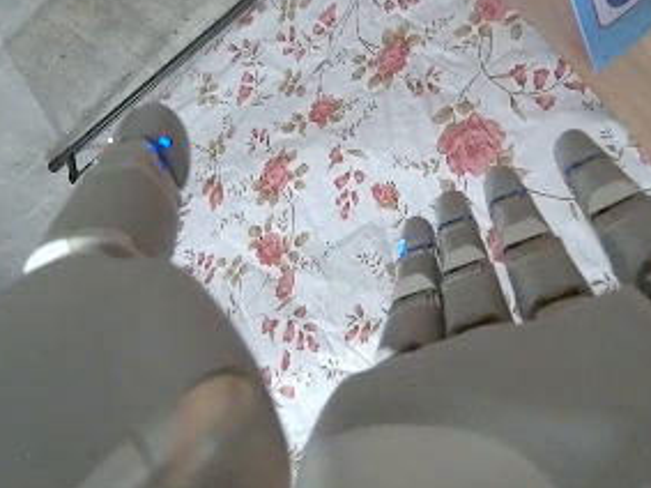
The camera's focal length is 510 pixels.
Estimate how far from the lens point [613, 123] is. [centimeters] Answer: Approximately 54.2cm.
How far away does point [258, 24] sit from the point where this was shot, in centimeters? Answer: I'd say 90.8cm.
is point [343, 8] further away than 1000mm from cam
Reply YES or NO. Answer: NO
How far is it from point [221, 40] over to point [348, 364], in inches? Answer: roughly 24.2in
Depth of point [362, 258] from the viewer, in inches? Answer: It's roughly 26.8in from the lens.
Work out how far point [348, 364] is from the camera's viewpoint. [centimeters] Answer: The camera is 65.1cm from point [348, 364].
